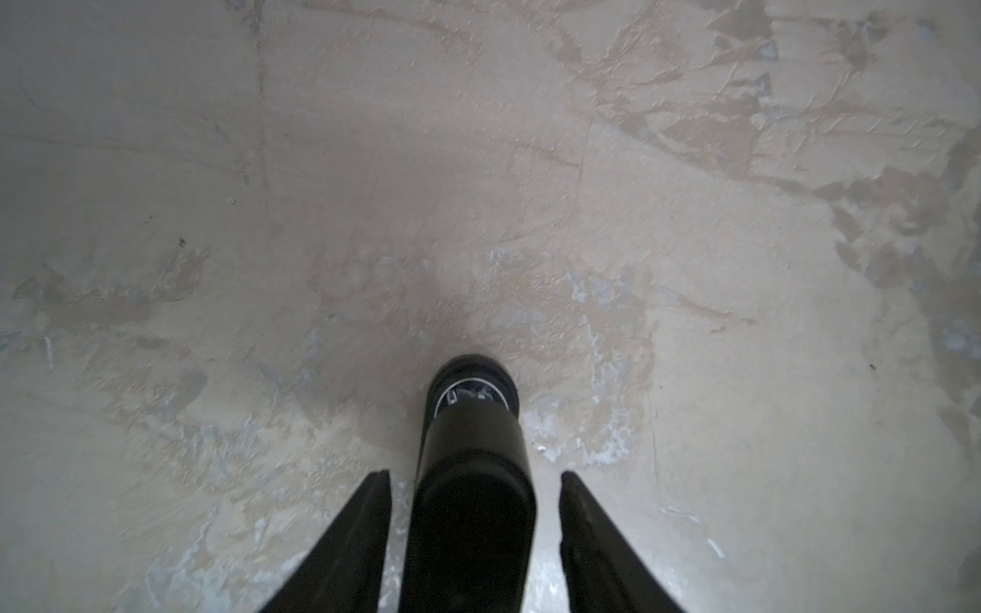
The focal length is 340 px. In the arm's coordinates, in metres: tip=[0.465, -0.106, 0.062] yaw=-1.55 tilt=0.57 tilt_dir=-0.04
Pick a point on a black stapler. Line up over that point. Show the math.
Black stapler: at (473, 478)
Where the gripper would land: (468, 494)
Error right in the picture ≈ 0.000 m
Error up in the picture ≈ 0.014 m
Picture right, in the arm's axes = (cos(yaw), sin(yaw)) = (cos(-1.55), sin(-1.55)) = (0.021, -1.000)
Picture up, in the arm's axes = (-sin(yaw), cos(yaw)) = (1.000, 0.021)
Move = error right · picture right + error up · picture up = 0.000 · (0.021, -1.000) + 0.014 · (1.000, 0.021) = (0.014, 0.000) m
Target = tip + move = (0.465, -0.106) + (0.014, 0.000) = (0.479, -0.106) m
Length of the move = √(0.014² + 0.000²) = 0.014 m
Lined up to begin with (within 0.02 m)? 0.014 < 0.02, so yes
